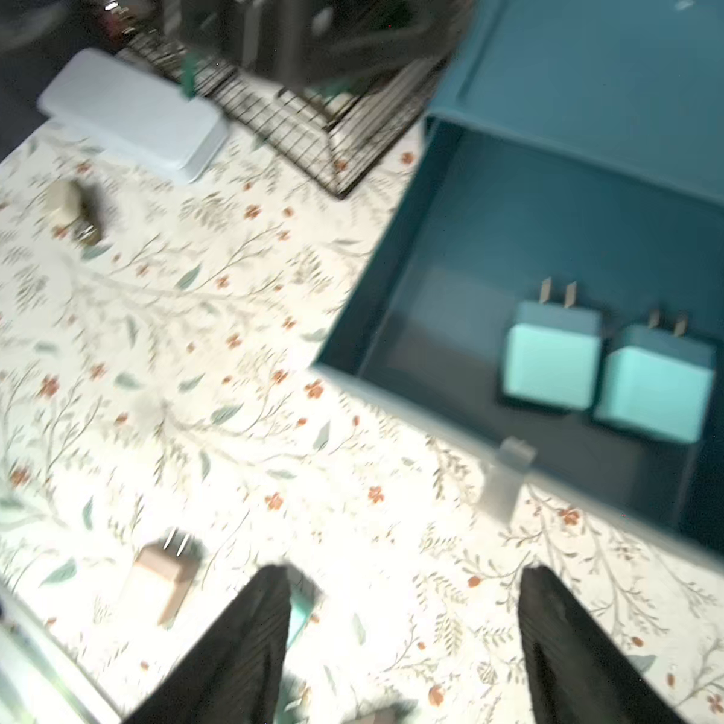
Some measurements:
### displacement to the bottom drawer near [445, 277], fingertip origin, gripper axes
right 1.6 centimetres; up 2.4 centimetres; forward 15.5 centimetres

### displacement to the teal plug near [554, 335], fingertip origin, gripper axes
right 6.6 centimetres; up 1.0 centimetres; forward 11.5 centimetres

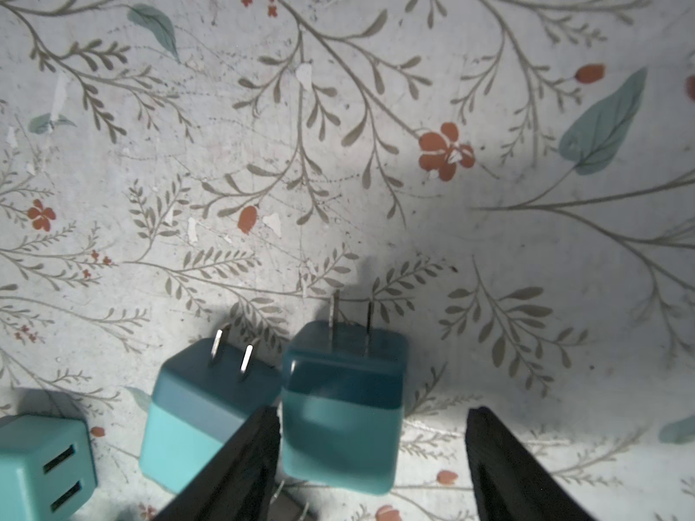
### displacement to the teal plug near [33, 473], fingertip origin, gripper axes
left 14.8 centimetres; down 4.6 centimetres; forward 0.9 centimetres

